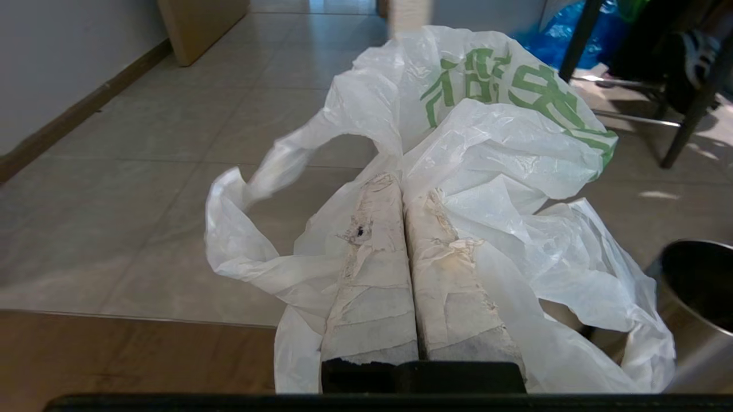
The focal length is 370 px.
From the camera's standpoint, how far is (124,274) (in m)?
0.952

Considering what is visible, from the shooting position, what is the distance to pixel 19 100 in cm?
127.1

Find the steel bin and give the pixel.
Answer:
(696, 298)

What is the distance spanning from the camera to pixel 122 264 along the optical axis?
977mm

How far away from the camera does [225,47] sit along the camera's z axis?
2.167m

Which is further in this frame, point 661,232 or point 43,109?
point 43,109

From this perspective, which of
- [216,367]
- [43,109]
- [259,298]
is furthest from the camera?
[43,109]

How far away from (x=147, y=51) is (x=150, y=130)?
29.07 inches

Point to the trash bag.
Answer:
(487, 131)

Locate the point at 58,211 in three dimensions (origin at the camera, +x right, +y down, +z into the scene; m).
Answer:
(-0.946, 0.011, 1.128)

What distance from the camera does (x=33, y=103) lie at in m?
1.319

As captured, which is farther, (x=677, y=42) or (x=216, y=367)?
(x=677, y=42)

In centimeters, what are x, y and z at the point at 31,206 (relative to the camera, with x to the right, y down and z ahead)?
(-104.4, -0.5, 114.5)

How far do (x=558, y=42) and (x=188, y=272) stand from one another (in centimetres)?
206.6

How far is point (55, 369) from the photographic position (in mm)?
778

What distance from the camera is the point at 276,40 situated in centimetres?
224.9

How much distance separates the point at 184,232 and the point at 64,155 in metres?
0.700

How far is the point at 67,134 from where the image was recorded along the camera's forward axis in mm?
1454

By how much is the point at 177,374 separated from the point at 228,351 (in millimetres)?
106
